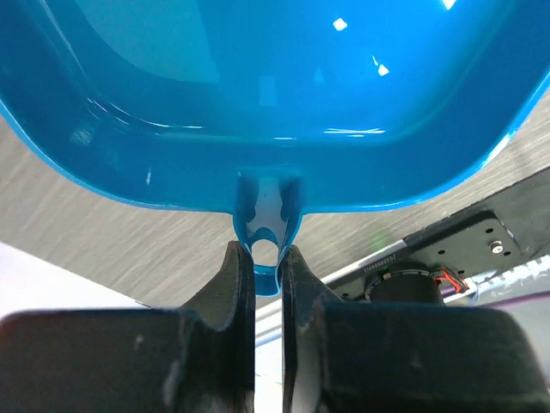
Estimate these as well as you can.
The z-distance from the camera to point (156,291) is 35.7cm.
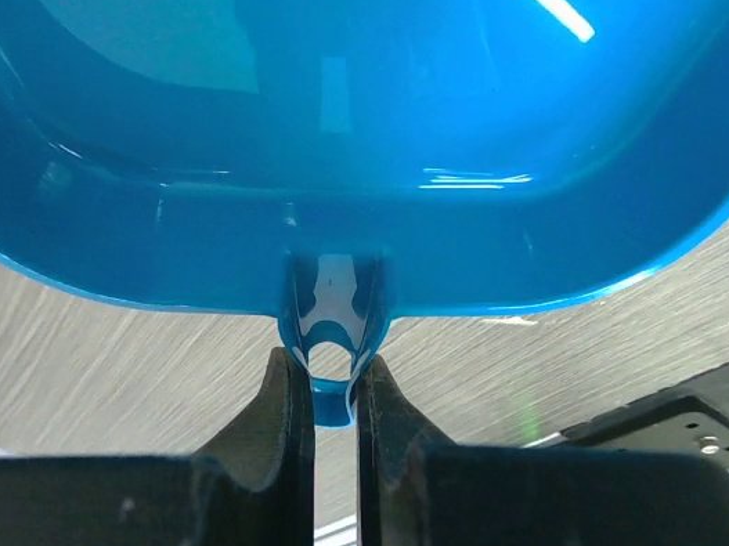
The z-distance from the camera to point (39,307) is 23.7cm.
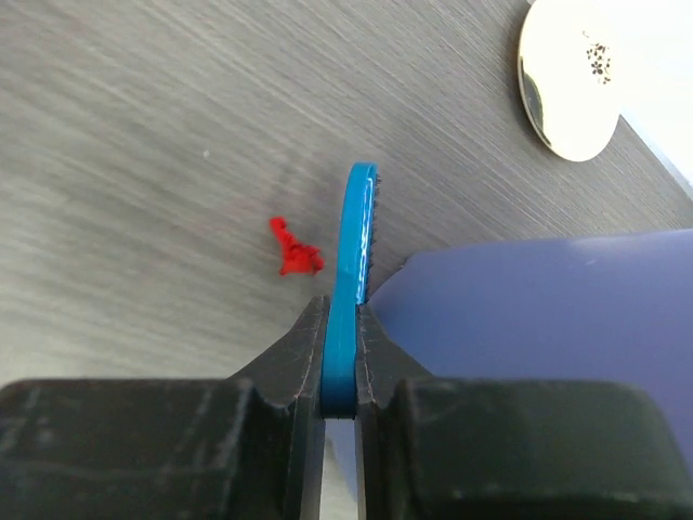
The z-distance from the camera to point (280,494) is 6.3cm.
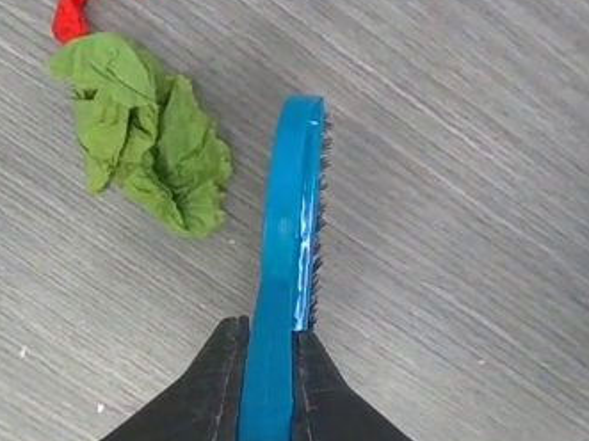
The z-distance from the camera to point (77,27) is 23.9cm.
